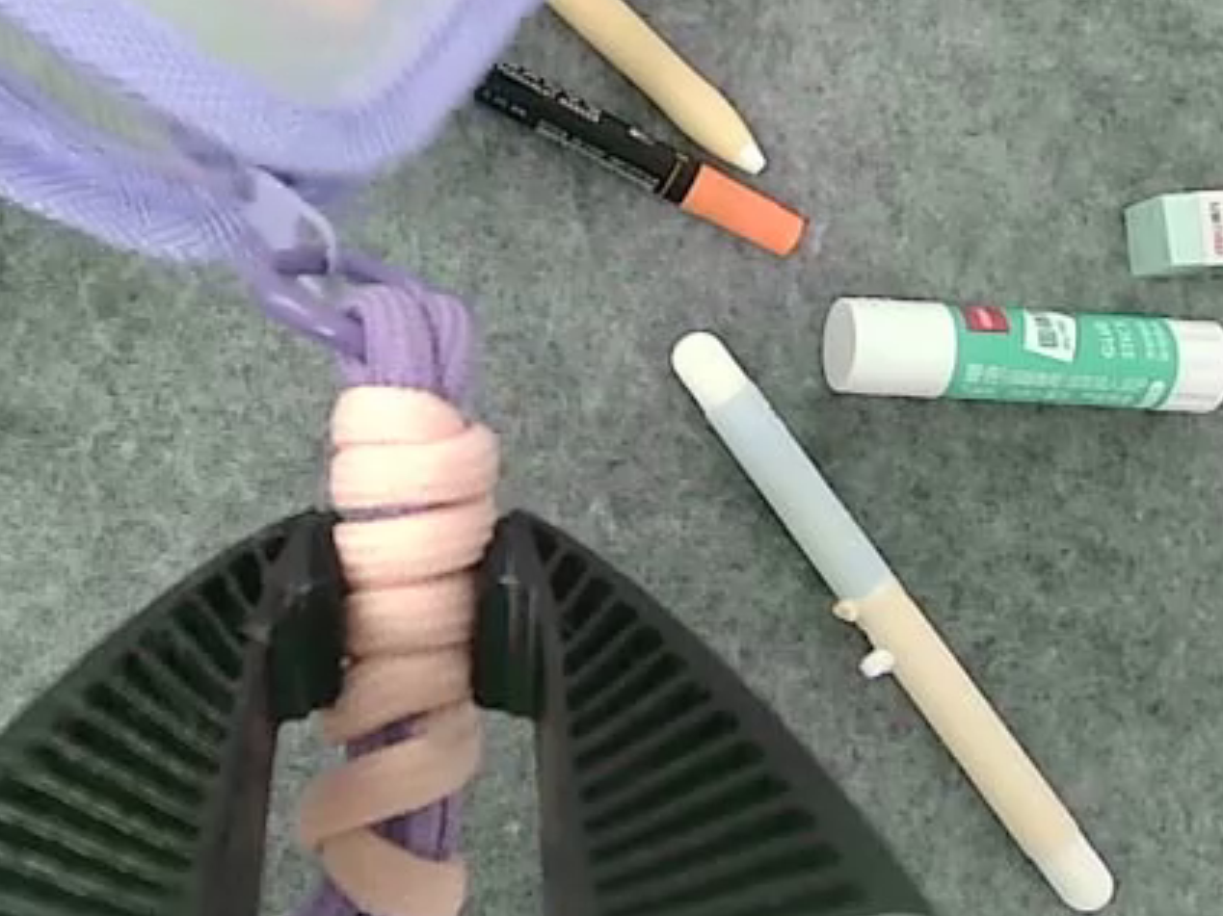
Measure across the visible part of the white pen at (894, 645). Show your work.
Actual span: about 13.7 cm
Endpoints: (676, 347), (1090, 911)
Apparent span = sqrt((1090 - 676)^2 + (911 - 347)^2) = 700 px
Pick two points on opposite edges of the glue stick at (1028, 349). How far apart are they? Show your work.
Actual span: about 1.8 cm
Endpoints: (1026, 401), (1031, 311)
Apparent span = sqrt((1031 - 1026)^2 + (401 - 311)^2) = 90 px
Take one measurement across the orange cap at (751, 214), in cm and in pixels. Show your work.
Actual span: about 2.5 cm
Endpoints: (693, 185), (799, 238)
Apparent span = sqrt((799 - 693)^2 + (238 - 185)^2) = 119 px
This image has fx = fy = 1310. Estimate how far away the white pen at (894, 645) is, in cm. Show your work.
Distance = focal length * actual span / apparent span = 1310 * 13.7 / 700 = 25.6 cm
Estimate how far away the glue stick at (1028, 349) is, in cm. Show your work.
Distance = focal length * actual span / apparent span = 1310 * 1.8 / 90 = 26.2 cm
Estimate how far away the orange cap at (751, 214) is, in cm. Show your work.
Distance = focal length * actual span / apparent span = 1310 * 2.5 / 119 = 27.5 cm
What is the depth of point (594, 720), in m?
0.104
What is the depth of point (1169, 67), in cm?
28.8
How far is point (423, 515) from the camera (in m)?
0.129
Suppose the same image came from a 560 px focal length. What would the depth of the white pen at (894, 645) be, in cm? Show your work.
Distance = focal length * actual span / apparent span = 560 * 13.7 / 700 = 11.0 cm
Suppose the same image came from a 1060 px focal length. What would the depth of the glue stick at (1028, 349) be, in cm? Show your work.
Distance = focal length * actual span / apparent span = 1060 * 1.8 / 90 = 21.2 cm
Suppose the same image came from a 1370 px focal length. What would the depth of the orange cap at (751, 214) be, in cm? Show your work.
Distance = focal length * actual span / apparent span = 1370 * 2.5 / 119 = 28.8 cm
